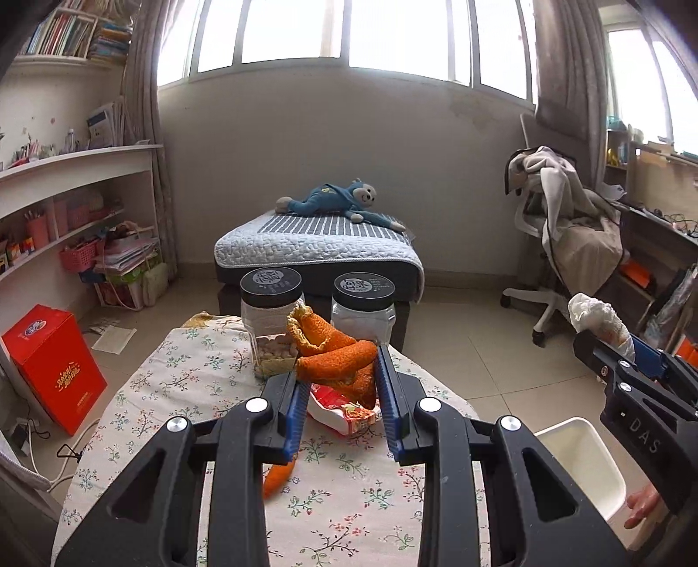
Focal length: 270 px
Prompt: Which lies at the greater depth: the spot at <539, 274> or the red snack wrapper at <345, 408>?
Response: The spot at <539, 274>.

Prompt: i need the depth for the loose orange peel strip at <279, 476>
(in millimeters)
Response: ~258 millimetres.

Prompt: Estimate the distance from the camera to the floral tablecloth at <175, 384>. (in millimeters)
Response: ~379 millimetres.

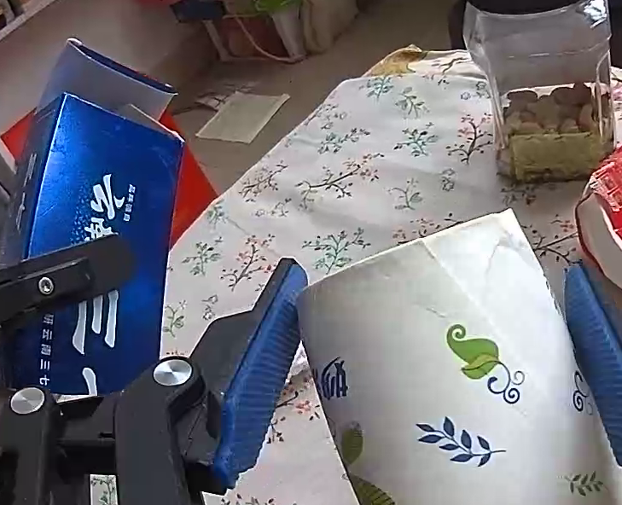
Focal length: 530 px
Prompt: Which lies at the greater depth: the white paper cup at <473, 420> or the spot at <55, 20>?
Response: The spot at <55, 20>.

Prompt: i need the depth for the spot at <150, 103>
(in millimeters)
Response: ~209 millimetres.

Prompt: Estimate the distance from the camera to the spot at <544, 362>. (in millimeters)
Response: ~96 millimetres.

